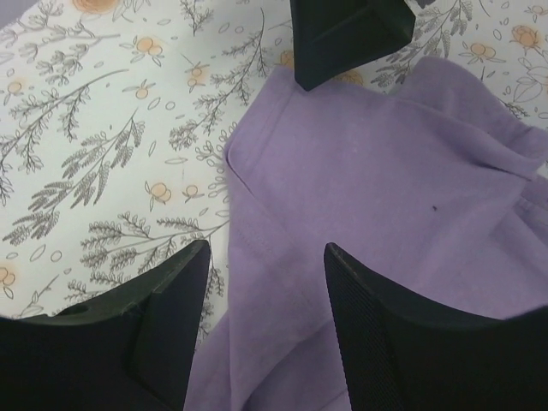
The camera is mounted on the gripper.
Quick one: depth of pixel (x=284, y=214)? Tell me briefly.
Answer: Roughly 200 mm from the viewpoint.
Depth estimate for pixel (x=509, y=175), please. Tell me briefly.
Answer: Its depth is about 178 mm.
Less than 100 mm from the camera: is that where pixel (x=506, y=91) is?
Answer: no
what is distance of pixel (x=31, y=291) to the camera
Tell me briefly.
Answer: Pixel (x=31, y=291) sits about 187 mm away.
